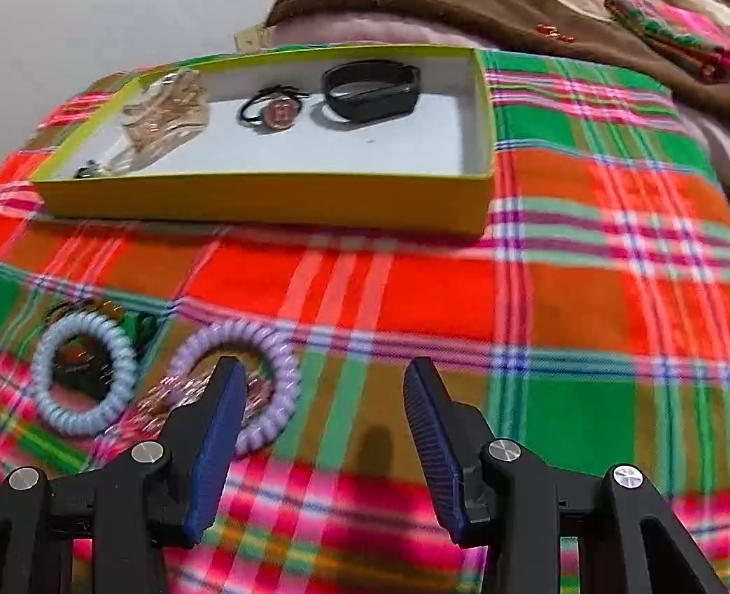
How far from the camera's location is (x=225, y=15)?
0.985 meters

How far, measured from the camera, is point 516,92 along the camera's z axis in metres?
0.265

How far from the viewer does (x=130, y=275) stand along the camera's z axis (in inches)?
7.56

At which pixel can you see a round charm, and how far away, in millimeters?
(275, 113), 251 millimeters

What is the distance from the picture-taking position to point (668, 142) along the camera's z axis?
0.223 meters

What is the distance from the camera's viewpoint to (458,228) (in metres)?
0.184

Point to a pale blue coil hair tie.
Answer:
(82, 375)

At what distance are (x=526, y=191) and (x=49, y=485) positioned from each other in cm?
21.9

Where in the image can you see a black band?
(369, 91)

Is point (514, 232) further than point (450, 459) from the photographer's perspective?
Yes

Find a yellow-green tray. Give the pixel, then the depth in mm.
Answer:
(268, 200), 190 mm

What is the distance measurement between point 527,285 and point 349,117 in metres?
0.152

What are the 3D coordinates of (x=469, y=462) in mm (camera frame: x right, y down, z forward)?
(21, 33, 81)

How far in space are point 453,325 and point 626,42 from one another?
0.529 meters

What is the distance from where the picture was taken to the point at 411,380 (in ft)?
0.388

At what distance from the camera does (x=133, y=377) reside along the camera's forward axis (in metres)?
0.148

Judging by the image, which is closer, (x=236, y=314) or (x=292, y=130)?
(x=236, y=314)

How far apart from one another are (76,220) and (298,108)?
0.166 meters

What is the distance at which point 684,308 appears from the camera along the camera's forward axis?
5.86 inches

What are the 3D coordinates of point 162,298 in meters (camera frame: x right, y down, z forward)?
(-0.092, 0.002, 0.181)

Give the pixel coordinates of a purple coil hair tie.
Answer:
(246,386)

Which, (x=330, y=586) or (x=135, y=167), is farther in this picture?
(x=135, y=167)
